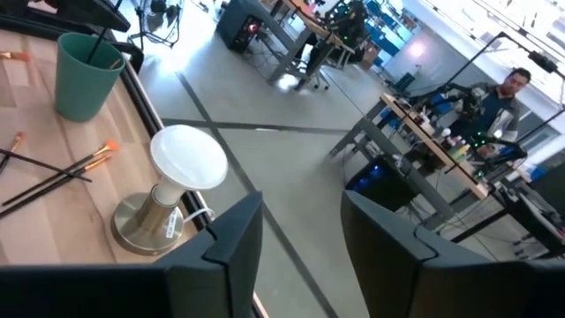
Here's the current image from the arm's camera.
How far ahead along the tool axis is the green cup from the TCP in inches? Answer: approximately 13.2 inches
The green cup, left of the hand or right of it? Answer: left
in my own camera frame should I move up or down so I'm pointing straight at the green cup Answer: up
